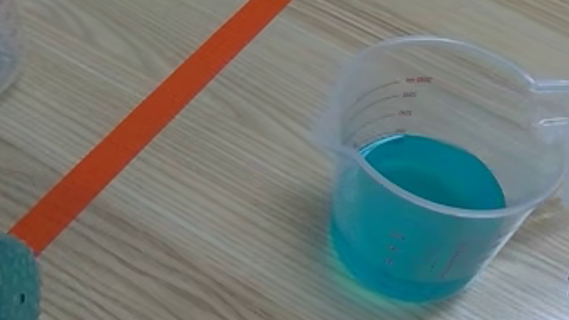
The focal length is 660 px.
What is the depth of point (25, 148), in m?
0.330
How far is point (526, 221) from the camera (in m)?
0.345
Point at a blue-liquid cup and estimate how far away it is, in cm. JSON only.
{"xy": [414, 210], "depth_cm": 24.1}
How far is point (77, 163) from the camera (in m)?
0.329
